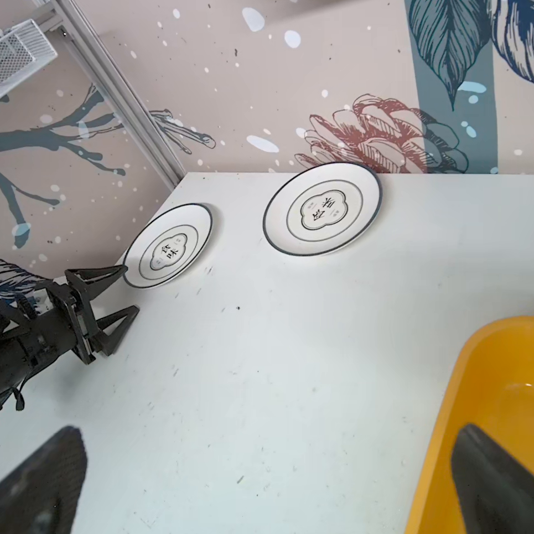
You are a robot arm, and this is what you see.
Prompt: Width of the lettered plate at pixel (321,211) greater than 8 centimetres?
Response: Yep

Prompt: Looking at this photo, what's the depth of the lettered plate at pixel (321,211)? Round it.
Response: 55 centimetres

